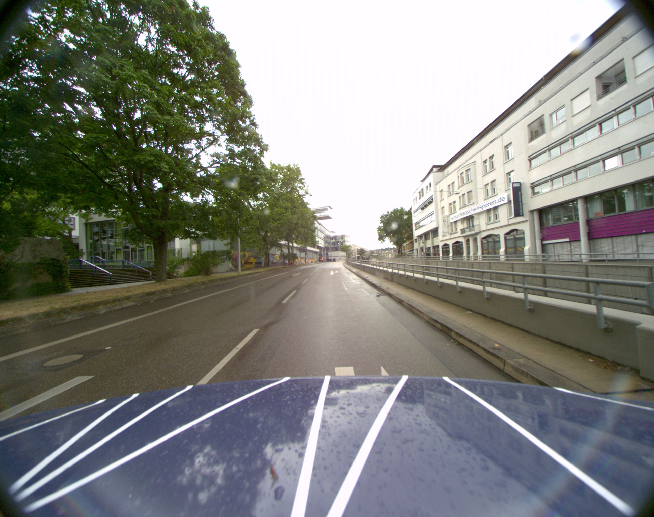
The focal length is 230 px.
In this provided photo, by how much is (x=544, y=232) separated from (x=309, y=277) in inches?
1023

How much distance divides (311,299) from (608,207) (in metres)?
33.2

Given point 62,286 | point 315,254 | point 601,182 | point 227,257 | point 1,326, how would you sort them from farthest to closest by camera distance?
point 315,254
point 227,257
point 601,182
point 62,286
point 1,326

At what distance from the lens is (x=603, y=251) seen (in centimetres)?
1979

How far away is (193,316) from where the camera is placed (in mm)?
7232

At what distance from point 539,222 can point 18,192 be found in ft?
123

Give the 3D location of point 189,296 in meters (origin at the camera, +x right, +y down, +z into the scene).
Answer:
(-6.87, 1.75, 11.40)

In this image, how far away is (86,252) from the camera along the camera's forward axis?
35.2 meters

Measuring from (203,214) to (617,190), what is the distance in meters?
34.0

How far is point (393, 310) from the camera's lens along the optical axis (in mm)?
7003

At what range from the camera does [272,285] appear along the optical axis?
1497 centimetres

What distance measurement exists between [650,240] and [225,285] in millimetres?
30932

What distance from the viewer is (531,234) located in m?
25.6

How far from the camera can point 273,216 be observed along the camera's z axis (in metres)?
25.1

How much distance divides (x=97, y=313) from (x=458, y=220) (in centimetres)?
4462

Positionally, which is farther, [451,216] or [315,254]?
[315,254]

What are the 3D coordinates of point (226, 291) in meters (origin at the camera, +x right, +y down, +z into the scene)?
(-5.64, 1.68, 12.78)

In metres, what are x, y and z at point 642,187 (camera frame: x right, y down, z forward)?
(23.76, -5.53, 17.37)

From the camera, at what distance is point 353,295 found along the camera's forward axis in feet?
32.5

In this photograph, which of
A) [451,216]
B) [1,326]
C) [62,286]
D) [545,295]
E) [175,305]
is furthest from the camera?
[451,216]

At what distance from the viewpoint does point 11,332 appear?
567cm

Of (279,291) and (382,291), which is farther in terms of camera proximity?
(279,291)

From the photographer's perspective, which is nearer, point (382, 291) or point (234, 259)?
point (382, 291)
